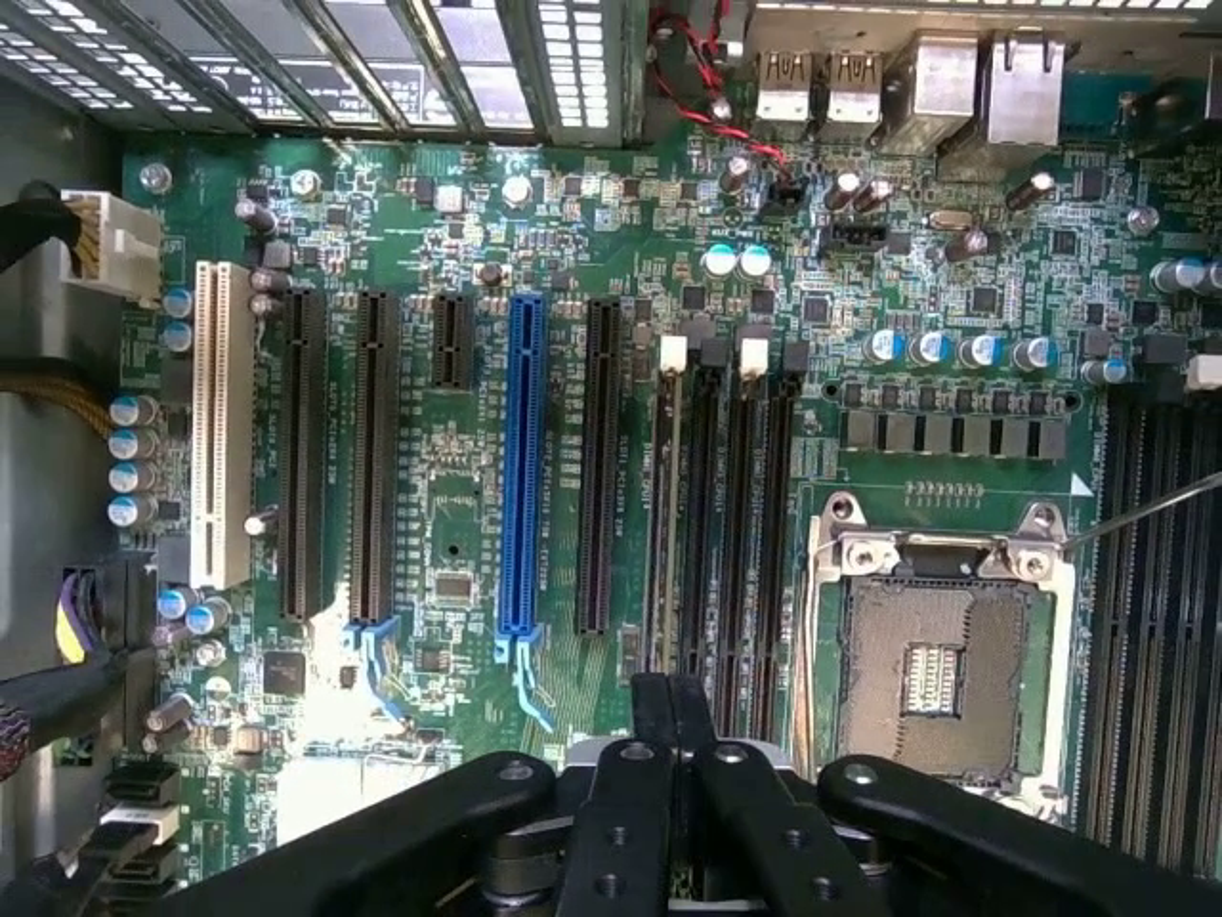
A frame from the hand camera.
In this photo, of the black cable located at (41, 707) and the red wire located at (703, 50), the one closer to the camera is the black cable.
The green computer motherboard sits 20.6 cm from the camera.
